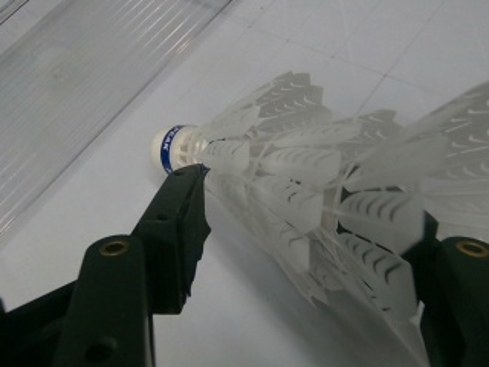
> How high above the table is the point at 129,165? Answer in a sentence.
Its height is 0 mm.
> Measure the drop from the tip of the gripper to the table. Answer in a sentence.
The drop is 33 mm.
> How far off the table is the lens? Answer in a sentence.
It's 134 mm up.
